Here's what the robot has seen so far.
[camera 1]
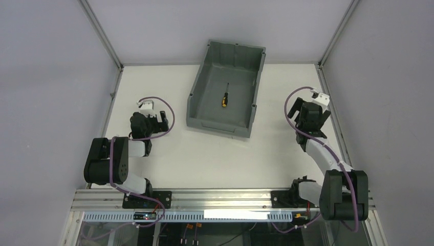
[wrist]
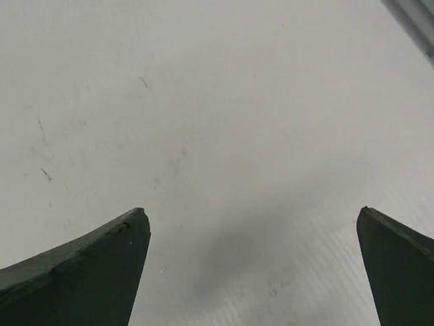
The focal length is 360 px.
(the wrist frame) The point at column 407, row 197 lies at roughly 23.2 cm from the camera.
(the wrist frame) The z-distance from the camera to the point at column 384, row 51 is 26.5 cm.
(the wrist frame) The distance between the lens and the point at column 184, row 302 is 24.0 cm.
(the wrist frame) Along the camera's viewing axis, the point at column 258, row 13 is 29.5 cm out.
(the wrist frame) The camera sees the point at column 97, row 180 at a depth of 27.7 cm.
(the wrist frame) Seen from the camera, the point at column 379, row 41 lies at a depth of 26.8 cm.
